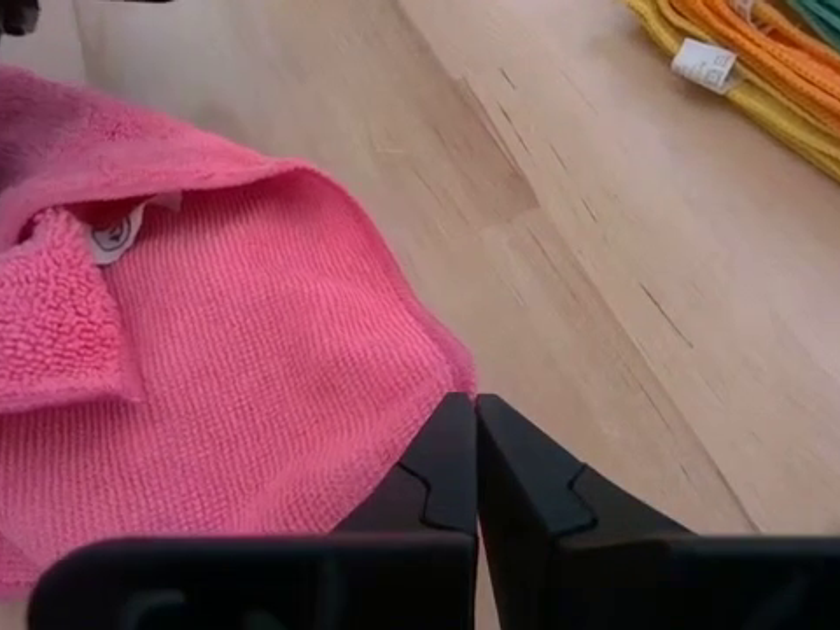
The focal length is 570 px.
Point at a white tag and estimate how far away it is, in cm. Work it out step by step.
Location: (702, 63)
Opposite edges: (679, 50), (729, 75)
Span in the image = √((729 − 679)² + (75 − 50)²) = 56 px
Physical span ≈ 2.1 cm
Depth = focal length × physical span ÷ span in the image = 570 × 2.1 ÷ 56 = 21.4 cm
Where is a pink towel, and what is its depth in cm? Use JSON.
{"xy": [189, 391], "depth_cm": 15.7}
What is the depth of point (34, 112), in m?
0.19
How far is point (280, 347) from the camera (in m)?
0.16
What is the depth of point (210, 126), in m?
0.22
